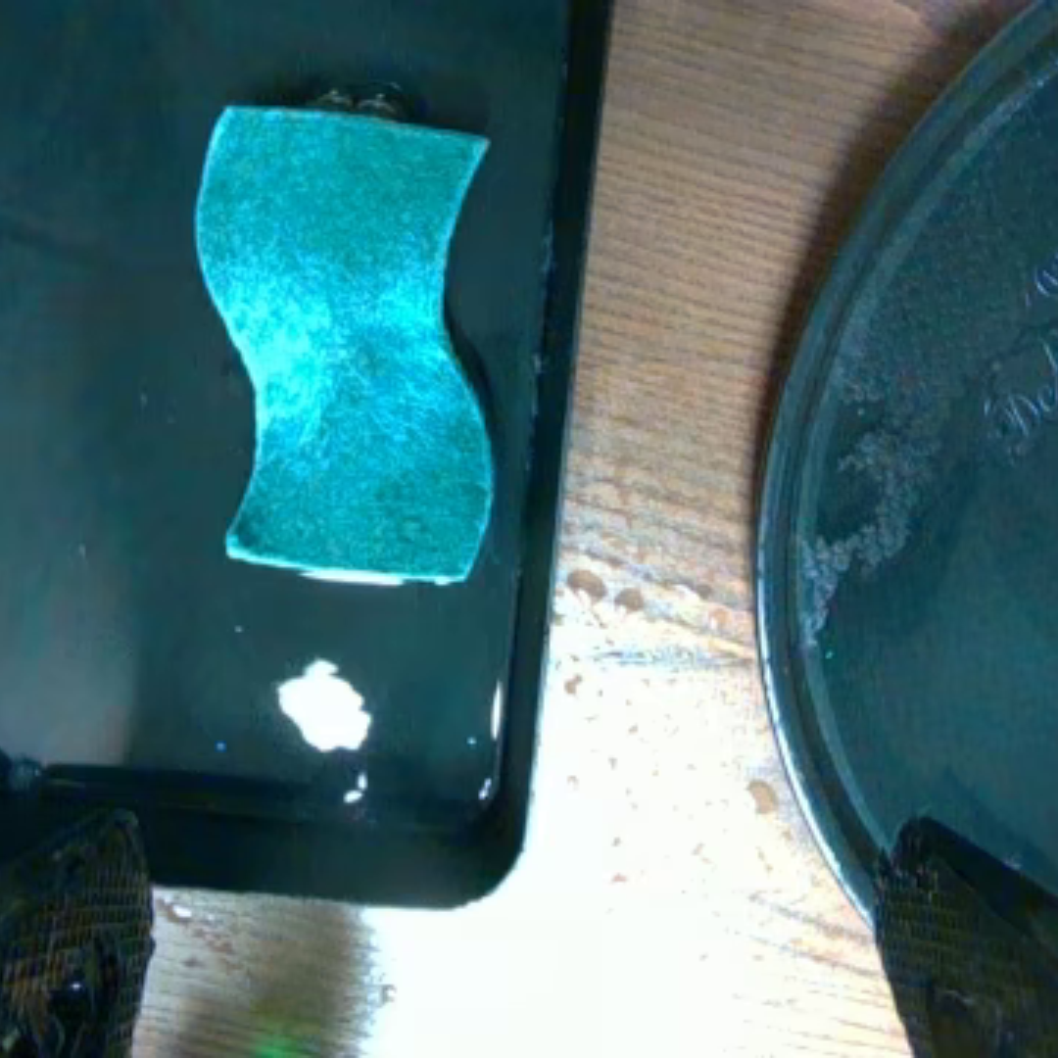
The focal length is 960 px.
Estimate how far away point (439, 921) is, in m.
0.301
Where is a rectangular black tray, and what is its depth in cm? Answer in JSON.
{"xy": [54, 656], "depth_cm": 27.9}
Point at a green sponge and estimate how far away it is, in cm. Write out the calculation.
Position in the image: (327, 204)
Opposite edges: (337, 113), (349, 577)
Size in pixels = sqrt((349 - 337)^2 + (577 - 113)^2) = 464 px
Actual size ≈ 11.3 cm
Distance = focal length * actual size / size in pixels = 960 * 11.3 / 464 = 23.4 cm
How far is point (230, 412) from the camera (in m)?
0.268
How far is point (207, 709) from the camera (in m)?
0.283
